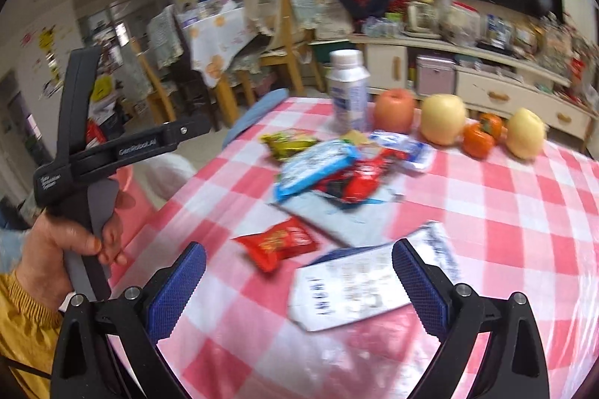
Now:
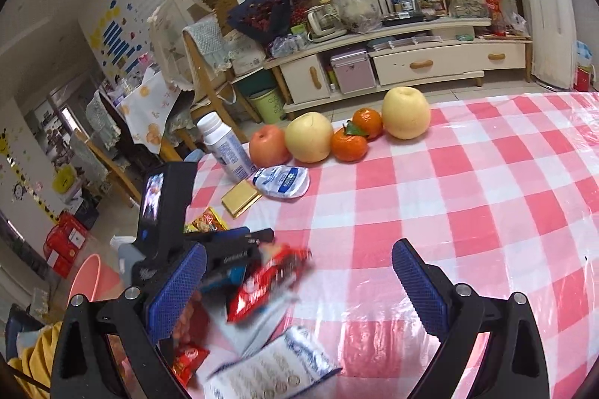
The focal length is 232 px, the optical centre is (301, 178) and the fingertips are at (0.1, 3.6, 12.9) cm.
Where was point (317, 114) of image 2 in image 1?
[461, 99]
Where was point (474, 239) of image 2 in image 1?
[567, 262]
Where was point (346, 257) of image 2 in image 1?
[480, 248]
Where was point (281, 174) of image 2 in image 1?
[407, 142]
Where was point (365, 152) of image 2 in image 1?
[488, 154]
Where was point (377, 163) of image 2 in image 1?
[498, 169]
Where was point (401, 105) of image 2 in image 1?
[530, 125]
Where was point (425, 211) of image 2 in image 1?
[537, 226]
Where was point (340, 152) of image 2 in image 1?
[472, 144]
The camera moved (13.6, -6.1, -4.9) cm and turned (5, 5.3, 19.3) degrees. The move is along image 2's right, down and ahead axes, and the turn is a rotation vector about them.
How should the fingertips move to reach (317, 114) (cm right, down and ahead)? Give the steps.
Same point in image 1: (461, 99)
Lens distortion: too large to triangulate
Estimated depth ≈ 34.5 cm
Right of the camera ≈ 2.5 cm
Down from the camera ≈ -9.8 cm
From the fingertips = (right, down, depth) - fingertips = (2.5, -9.8, 34.5) - (0.1, 3.6, 12.9) = (2.4, -13.4, 21.6) cm
Would closing now pinch that exact spot? no
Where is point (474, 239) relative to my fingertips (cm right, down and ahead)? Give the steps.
Same point in image 1: (567, 262)
Lens distortion: too large to triangulate
Estimated depth ≈ 18.5 cm
Right of the camera ≈ 18.1 cm
Down from the camera ≈ 6.3 cm
From the fingertips = (right, down, depth) - fingertips = (18.1, 6.3, 18.5) - (0.1, 3.6, 12.9) = (18.0, 2.7, 5.6) cm
Would closing now pinch that exact spot? no
